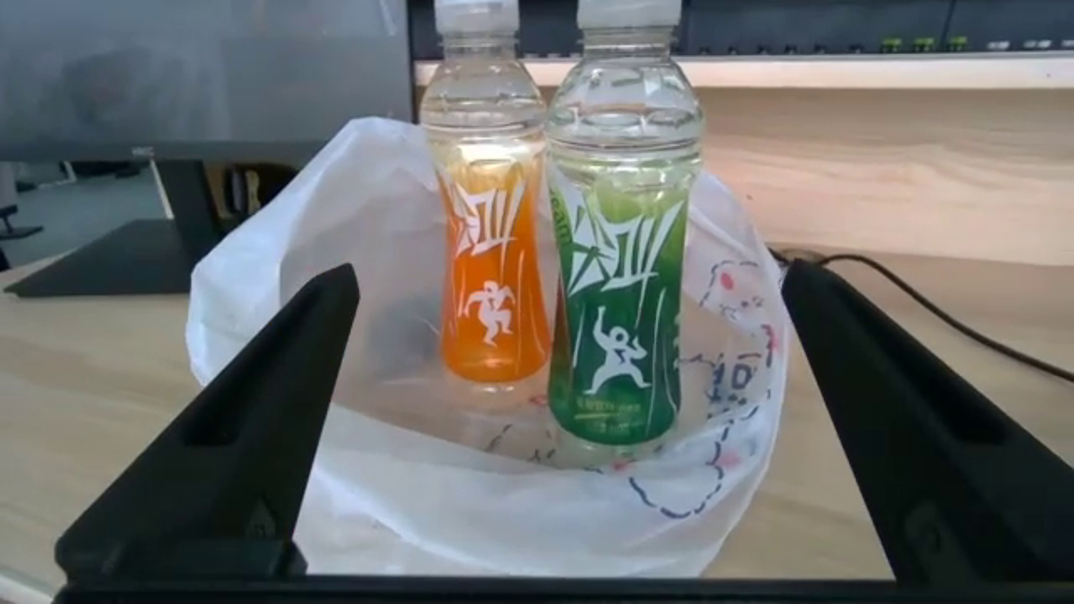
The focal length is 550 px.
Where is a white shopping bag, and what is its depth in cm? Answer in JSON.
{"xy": [442, 497], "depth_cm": 22.0}
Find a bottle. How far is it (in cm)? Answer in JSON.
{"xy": [625, 128], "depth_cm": 21.1}
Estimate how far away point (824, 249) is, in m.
0.547
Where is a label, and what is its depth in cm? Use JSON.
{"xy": [621, 229], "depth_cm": 22.6}
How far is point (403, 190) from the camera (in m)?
0.337
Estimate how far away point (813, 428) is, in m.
0.310
